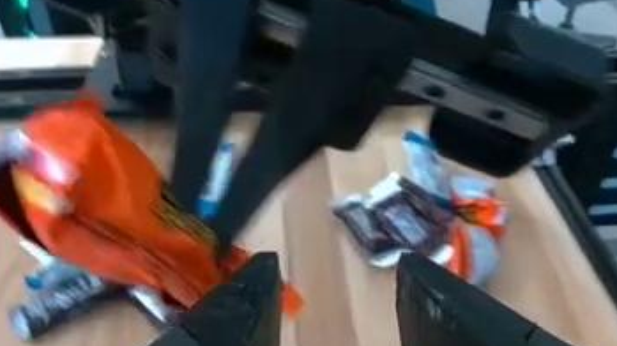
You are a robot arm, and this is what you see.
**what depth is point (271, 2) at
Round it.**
Roughly 16 cm.

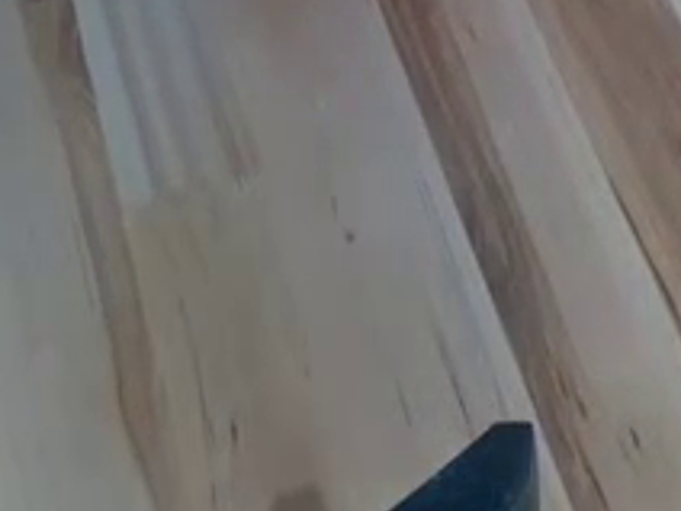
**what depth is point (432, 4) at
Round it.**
Roughly 33 cm.

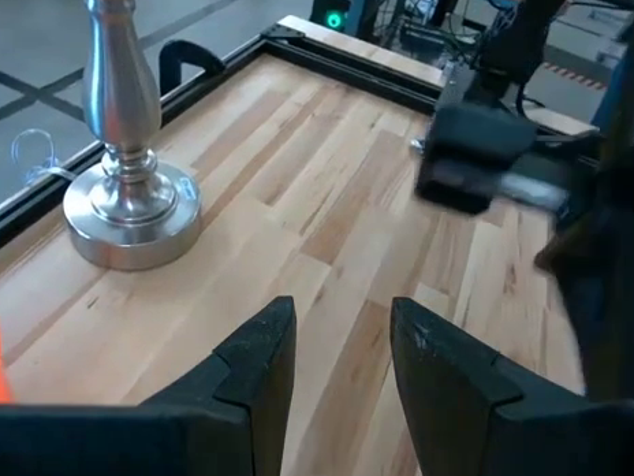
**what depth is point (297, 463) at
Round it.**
Roughly 32 cm.

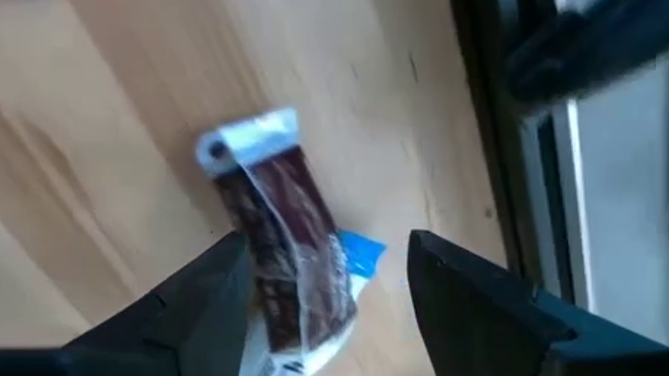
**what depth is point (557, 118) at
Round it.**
Roughly 15 cm.

